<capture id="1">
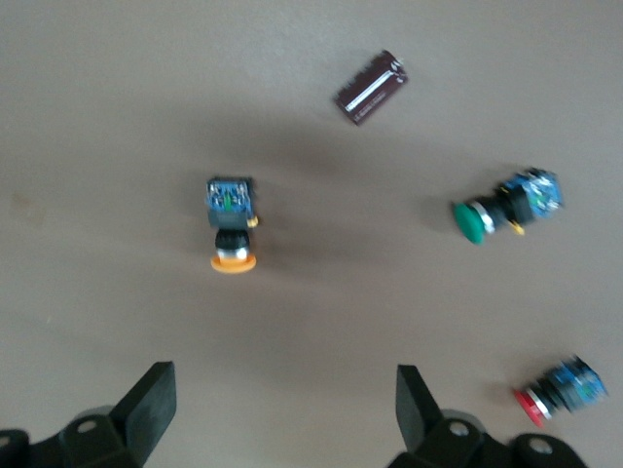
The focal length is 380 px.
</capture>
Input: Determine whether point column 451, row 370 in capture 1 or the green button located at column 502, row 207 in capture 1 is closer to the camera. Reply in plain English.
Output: The nearer one is the green button located at column 502, row 207 in capture 1.
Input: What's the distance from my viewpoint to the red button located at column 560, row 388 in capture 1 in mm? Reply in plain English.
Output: The depth is 379 millimetres.
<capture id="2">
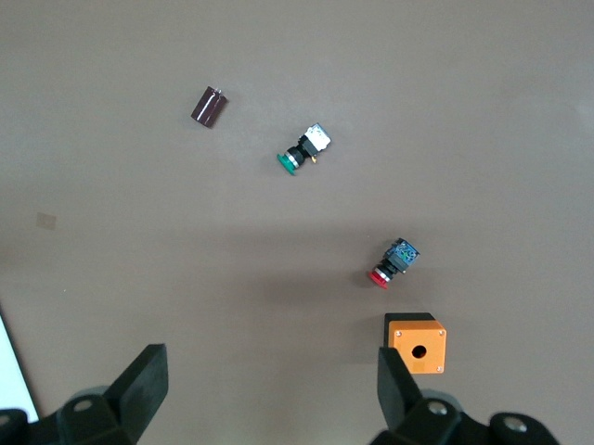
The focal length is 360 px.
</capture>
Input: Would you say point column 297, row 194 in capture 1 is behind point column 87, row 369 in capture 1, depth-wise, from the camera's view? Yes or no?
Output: No
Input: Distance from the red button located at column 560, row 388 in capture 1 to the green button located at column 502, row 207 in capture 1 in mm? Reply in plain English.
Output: The distance is about 212 millimetres.
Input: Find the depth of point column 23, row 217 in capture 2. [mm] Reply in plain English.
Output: It's about 564 millimetres away.
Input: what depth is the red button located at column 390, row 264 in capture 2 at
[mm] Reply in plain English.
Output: The red button located at column 390, row 264 in capture 2 sits about 552 millimetres away.
